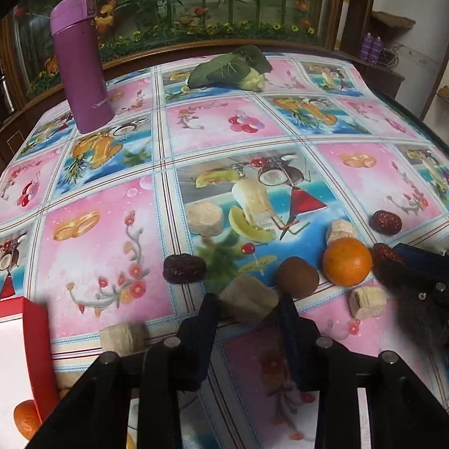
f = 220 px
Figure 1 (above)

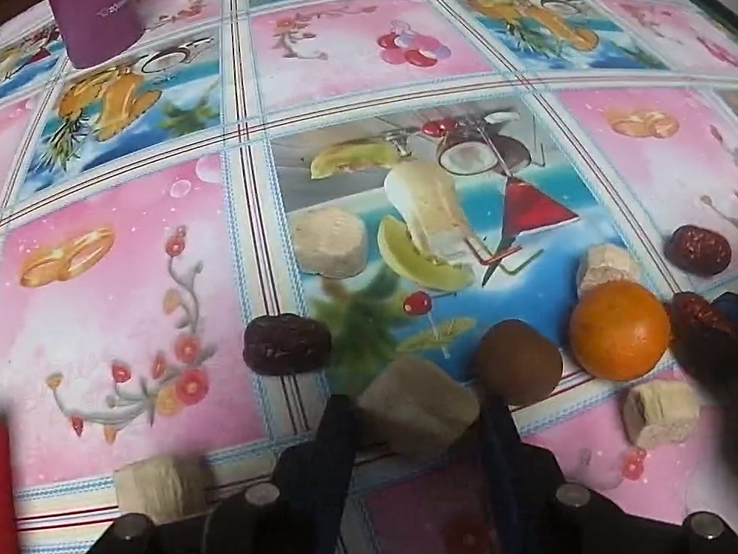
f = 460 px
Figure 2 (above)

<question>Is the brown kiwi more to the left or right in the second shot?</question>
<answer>right</answer>
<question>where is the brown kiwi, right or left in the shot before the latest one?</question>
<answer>right</answer>
